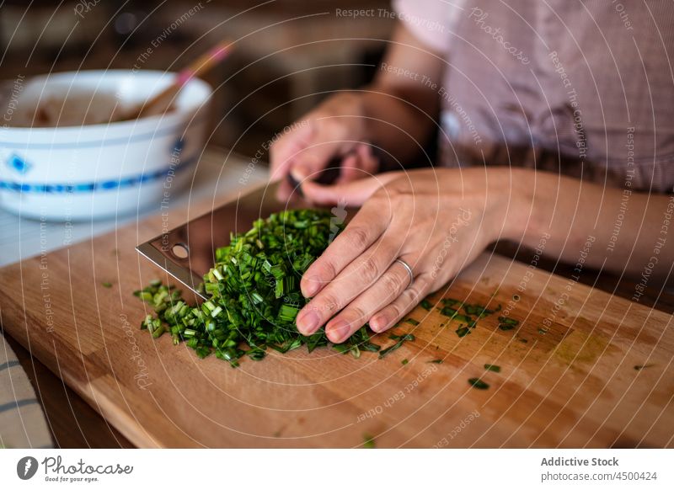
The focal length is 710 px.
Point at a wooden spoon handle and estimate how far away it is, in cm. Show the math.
Pixel: (179, 82)
Edge pixels: (117, 119), (231, 42)
Span in the image = sqrt((231 - 117)**2 + (119 - 42)**2) = 138 px
Actual span ~ 13.6 cm
Depth = focal length * actual span / span in the image = 710 * 13.6 / 138 = 70.0 cm
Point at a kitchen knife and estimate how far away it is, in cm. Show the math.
Pixel: (213, 233)
Edge pixels: (159, 265), (338, 167)
Span in the image = sqrt((338 - 159)**2 + (265 - 167)**2) = 204 px
Actual span ~ 16.6 cm
Depth = focal length * actual span / span in the image = 710 * 16.6 / 204 = 57.8 cm
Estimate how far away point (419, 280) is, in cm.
54.4
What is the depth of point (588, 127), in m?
0.636
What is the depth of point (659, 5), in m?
0.573
